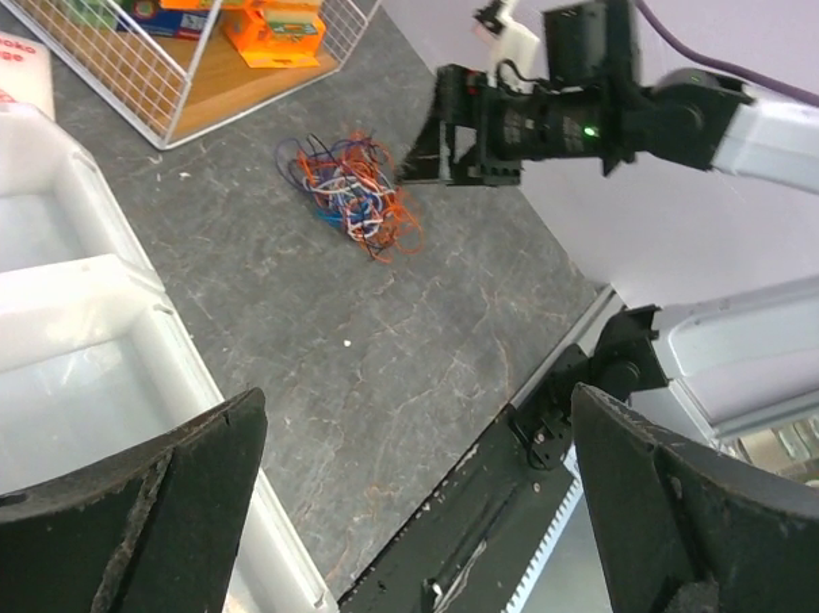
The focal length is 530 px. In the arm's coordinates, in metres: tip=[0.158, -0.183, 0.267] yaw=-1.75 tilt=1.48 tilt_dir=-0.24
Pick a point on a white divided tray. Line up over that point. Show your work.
White divided tray: pixel (95, 368)
Where the gripper would land: (178, 550)
Error right in the picture ≈ -0.078 m
Error up in the picture ≈ 0.101 m
Picture right, in the arm's axes = (cos(yaw), sin(yaw)) = (cos(-1.75), sin(-1.75)) = (-0.178, -0.984)
Picture up, in the arm's axes = (-sin(yaw), cos(yaw)) = (0.984, -0.178)
Move = error right × picture right + error up × picture up = -0.078 × (-0.178, -0.984) + 0.101 × (0.984, -0.178) = (0.113, 0.059) m
New position = tip + move = (0.158, -0.183) + (0.113, 0.059) = (0.271, -0.124) m
Distance to move = √(0.113² + 0.059²) = 0.127 m
Lined up to begin with (within 0.02 m)? 0.127 ≥ 0.02, so no
